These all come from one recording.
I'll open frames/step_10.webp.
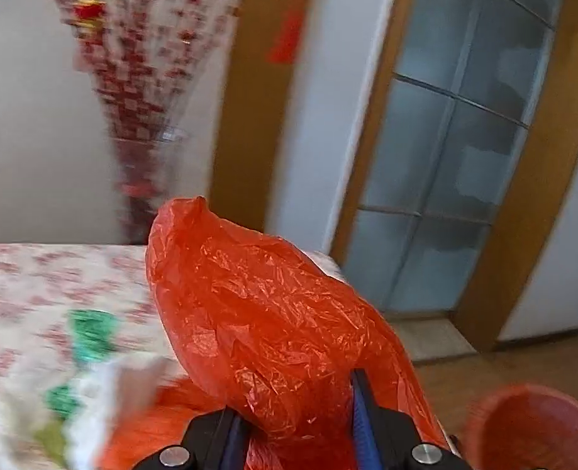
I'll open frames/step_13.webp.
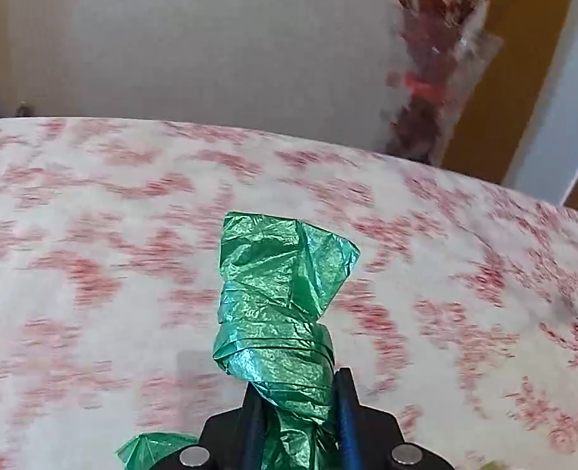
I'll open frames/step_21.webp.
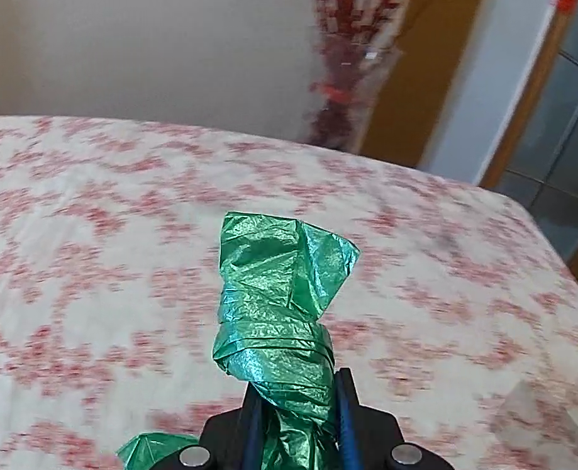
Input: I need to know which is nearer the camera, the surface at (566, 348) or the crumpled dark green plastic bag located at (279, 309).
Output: crumpled dark green plastic bag located at (279, 309)
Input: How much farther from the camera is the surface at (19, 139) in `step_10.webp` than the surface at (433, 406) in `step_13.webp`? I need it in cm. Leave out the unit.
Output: 58.4
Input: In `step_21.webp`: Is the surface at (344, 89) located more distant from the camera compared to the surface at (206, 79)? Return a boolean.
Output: False
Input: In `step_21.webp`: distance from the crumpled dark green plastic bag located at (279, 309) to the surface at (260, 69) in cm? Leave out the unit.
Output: 80.6
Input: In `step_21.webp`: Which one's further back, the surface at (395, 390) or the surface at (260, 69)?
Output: surface at (260, 69)
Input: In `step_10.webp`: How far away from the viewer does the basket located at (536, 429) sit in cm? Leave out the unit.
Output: 40.8
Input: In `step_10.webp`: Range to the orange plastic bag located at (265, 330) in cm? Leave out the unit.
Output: 10.6
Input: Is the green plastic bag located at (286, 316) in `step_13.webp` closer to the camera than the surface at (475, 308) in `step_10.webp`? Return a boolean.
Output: True
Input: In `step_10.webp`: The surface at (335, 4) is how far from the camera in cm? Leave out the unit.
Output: 81.2
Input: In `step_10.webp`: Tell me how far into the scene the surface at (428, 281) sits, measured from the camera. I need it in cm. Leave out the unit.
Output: 175.9
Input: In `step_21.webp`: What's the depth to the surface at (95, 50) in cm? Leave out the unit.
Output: 74.3
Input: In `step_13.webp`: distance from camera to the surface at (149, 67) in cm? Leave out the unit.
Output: 73.4
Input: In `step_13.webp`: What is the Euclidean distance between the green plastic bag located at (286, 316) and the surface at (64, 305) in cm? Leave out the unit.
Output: 14.2
